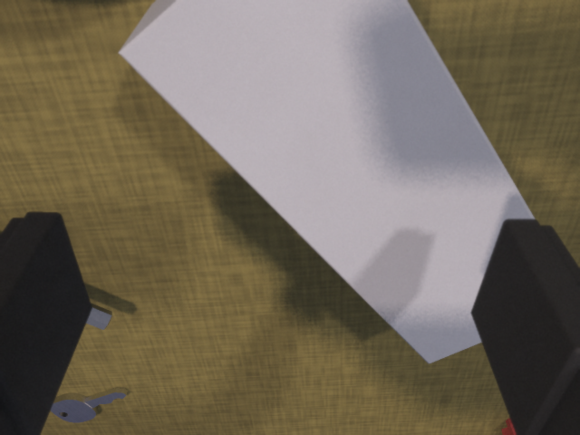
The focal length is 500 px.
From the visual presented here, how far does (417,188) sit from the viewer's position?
0.115 meters

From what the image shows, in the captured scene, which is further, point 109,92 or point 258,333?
point 258,333

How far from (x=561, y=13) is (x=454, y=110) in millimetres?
47

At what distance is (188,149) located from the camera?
14.5 centimetres

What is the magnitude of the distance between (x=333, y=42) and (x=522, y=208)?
0.062m

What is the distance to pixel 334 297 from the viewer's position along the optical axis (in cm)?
18.6

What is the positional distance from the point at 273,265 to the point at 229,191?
0.035 metres

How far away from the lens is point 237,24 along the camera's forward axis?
0.092 m

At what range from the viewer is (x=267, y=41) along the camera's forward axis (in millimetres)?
94

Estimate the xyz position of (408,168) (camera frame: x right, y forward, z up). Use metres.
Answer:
(0.026, 0.112, 0.011)

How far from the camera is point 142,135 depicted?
0.142m

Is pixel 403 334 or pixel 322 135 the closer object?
pixel 322 135

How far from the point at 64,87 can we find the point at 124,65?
1.8cm

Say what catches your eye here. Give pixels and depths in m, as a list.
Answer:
- block [345, 144]: 0.108 m
- key [83, 404]: 0.224 m

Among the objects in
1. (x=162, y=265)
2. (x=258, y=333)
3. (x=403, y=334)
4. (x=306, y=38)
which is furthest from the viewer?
(x=258, y=333)

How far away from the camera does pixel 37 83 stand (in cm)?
13.2

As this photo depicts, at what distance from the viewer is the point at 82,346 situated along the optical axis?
7.98 inches

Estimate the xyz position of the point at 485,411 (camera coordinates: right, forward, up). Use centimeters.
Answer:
(9.3, 23.7, -9.2)
